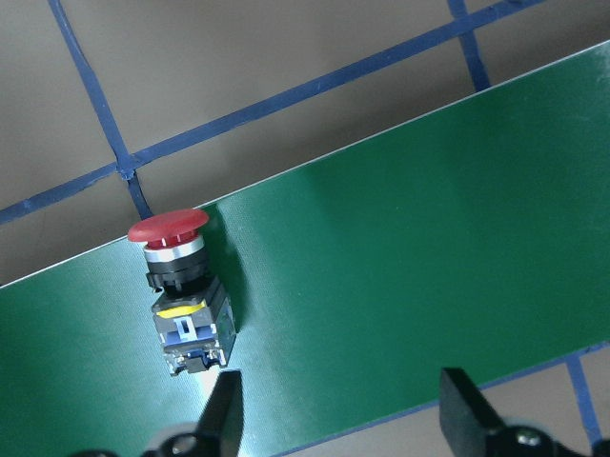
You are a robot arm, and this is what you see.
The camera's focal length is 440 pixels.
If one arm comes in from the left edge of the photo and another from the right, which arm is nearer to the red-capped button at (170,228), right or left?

Left

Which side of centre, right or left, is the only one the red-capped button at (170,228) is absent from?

Right

